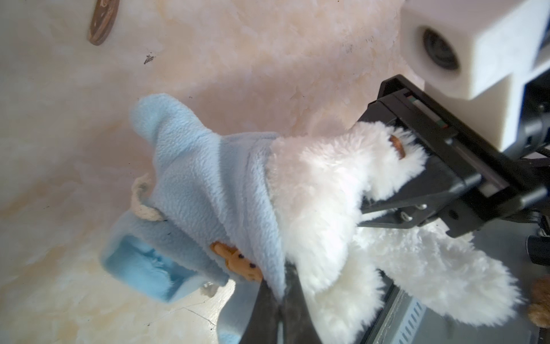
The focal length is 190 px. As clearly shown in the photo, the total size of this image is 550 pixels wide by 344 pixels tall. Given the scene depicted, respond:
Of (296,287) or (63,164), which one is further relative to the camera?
(63,164)

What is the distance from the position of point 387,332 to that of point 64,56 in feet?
1.750

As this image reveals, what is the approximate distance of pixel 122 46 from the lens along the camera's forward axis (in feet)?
0.712

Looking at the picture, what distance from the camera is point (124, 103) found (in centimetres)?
21.0

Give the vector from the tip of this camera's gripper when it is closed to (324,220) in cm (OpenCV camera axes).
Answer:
(2.2, -2.7, -0.9)

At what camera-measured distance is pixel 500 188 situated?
3.77 inches

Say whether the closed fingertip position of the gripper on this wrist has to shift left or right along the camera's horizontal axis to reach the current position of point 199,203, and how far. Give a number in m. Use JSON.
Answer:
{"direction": "left", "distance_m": 0.041}

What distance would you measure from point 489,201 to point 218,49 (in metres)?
0.300

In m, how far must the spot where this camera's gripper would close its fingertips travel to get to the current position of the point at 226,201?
0.042

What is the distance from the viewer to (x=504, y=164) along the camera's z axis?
96 millimetres

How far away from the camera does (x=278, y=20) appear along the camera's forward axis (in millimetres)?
308

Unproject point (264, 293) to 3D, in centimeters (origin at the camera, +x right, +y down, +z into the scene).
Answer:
(-0.5, 4.5, 7.1)

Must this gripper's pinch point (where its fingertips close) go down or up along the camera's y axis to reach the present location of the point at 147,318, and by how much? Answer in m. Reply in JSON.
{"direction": "down", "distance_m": 0.093}

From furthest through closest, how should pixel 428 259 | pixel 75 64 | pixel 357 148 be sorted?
pixel 75 64 → pixel 428 259 → pixel 357 148

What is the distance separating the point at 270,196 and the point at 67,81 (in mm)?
252

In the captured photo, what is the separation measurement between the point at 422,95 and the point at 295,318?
0.462 feet

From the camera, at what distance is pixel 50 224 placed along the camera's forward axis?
175mm

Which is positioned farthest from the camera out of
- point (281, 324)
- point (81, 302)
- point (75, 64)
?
point (75, 64)

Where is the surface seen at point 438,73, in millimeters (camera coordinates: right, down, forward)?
(62, -33, 74)

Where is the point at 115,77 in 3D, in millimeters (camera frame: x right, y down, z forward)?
(-179, -88, 210)

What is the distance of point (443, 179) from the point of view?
99 millimetres

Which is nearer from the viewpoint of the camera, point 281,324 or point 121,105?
point 281,324

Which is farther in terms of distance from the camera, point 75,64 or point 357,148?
point 75,64

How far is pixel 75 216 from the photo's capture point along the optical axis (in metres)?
0.182

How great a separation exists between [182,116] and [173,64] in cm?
16.4

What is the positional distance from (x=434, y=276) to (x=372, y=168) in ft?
0.315

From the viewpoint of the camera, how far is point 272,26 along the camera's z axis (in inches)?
11.90
